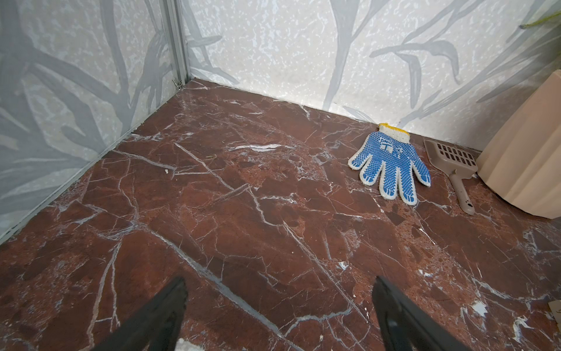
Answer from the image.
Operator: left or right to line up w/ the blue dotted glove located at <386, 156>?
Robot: Right.
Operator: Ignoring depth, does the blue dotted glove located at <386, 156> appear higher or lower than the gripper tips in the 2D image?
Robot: Higher.
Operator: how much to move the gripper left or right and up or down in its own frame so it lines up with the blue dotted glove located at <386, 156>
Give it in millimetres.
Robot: Right 225 mm and down 63 mm.
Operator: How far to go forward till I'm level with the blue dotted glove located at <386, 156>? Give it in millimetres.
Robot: Approx. 313 mm.
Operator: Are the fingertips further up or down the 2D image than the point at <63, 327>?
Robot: Up.
